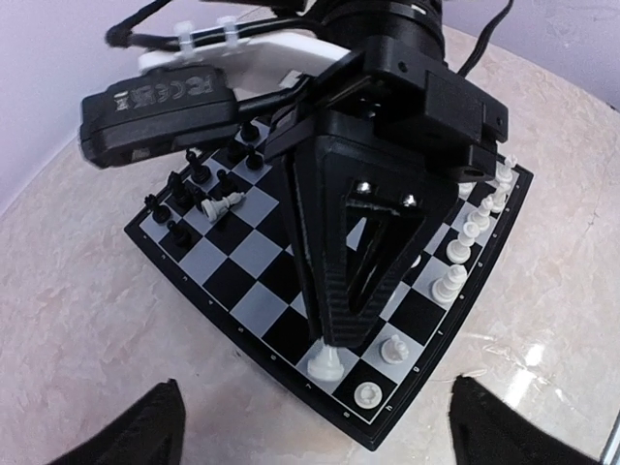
<question>Is the white pawn at (459, 249) located on the left relative to the gripper in this image? Return a boolean.</question>
<answer>false</answer>
<question>If we only count the gripper's forward direction, how far is the white pawn at (459, 249) from the fingertips?</question>
<answer>0.147m or so.</answer>
<question>Find: distance between gripper tips and the board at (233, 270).</question>
<answer>0.178m, roughly.</answer>
